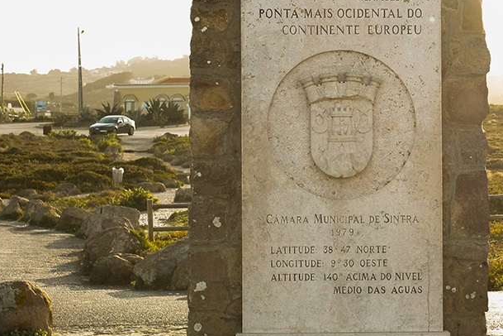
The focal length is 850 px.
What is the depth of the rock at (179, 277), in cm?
975.8
